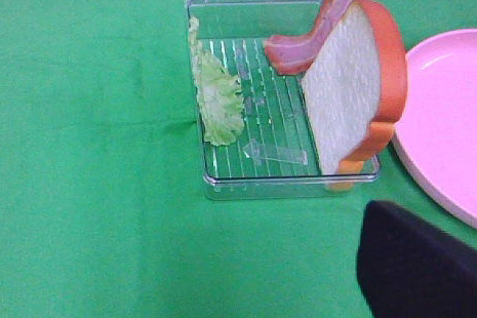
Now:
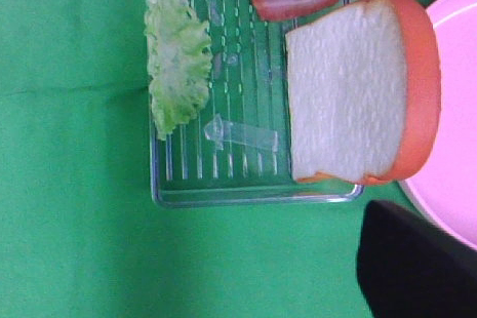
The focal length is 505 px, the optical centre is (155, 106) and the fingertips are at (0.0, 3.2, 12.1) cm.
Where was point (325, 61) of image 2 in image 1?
[328, 75]
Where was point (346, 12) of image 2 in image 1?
[333, 32]
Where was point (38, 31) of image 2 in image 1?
[111, 87]
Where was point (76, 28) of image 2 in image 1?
[139, 85]
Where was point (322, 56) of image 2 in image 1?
[326, 74]
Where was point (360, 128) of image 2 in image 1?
[358, 96]
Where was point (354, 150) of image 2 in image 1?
[358, 115]
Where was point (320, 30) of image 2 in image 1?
[321, 57]
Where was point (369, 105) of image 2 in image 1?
[359, 74]
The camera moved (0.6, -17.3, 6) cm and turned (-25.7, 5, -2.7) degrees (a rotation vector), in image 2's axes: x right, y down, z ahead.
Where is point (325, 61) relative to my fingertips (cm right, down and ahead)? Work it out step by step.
Match in image 1: (328, 75)
Lens distortion: small
Corrected for the turn = (328, 75) rotated by (25.7, -5, 2.7) degrees = (307, -163)
Disparity in y = -163 - 61 = -224 px
Pixels from centre = -163 - 106 = -269 px
Depth = (focal length * move down - pixels from centre * move ahead) / disparity = (505 * (-17.3) - (-269) * 6) / (-224) = (-8736.5 - (-1614)) / (-224) = -7122.5 / (-224) = 31.8 cm
Right of the camera = (x - centre x) * depth / focal length = (325 - 155) * 31.8 / 505 = 10.7 cm
Down from the camera = (y - centre y) * depth / focal length = (61 - 106) * 31.8 / 505 = -2.8 cm
Offset = (right, down, depth) - fingertips = (10.7, -2.8, 31.8) - (0.0, 3.2, 12.1) = (10.7, -6.0, 19.7) cm
Between the fingers? no
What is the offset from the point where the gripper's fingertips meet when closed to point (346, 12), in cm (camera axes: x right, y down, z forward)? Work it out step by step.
Match in image 1: (333, 32)
Lens distortion: small
Corrected for the turn = (333, 32) rotated by (25.7, -5, 2.7) degrees = (322, -219)
Disparity in y = -219 - 12 = -231 px
Pixels from centre = -219 - 106 = -325 px
Depth = (focal length * move down - pixels from centre * move ahead) / disparity = (505 * (-17.3) - (-325) * 6) / (-231) = (-8736.5 - (-1950)) / (-231) = -6786.5 / (-231) = 29.4 cm
Right of the camera = (x - centre x) * depth / focal length = (346 - 155) * 29.4 / 505 = 11.1 cm
Down from the camera = (y - centre y) * depth / focal length = (12 - 106) * 29.4 / 505 = -5.5 cm
Offset = (right, down, depth) - fingertips = (11.1, -5.5, 29.4) - (0.0, 3.2, 12.1) = (11.1, -8.7, 17.3) cm
Between the fingers? no
